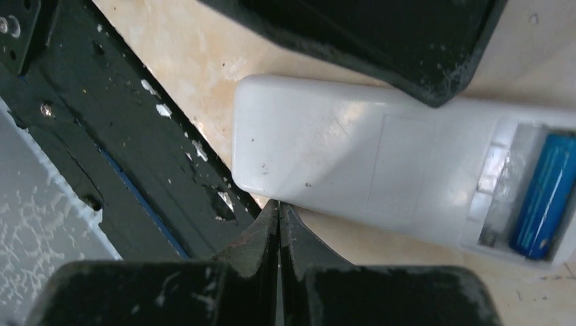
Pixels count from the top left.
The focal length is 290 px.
**How far should you strafe to line up with the blue battery? Answer in mm. A rough figure will do.**
right: 88

**Estimate depth: the blue battery. Answer in mm. A rough figure will do.**
91

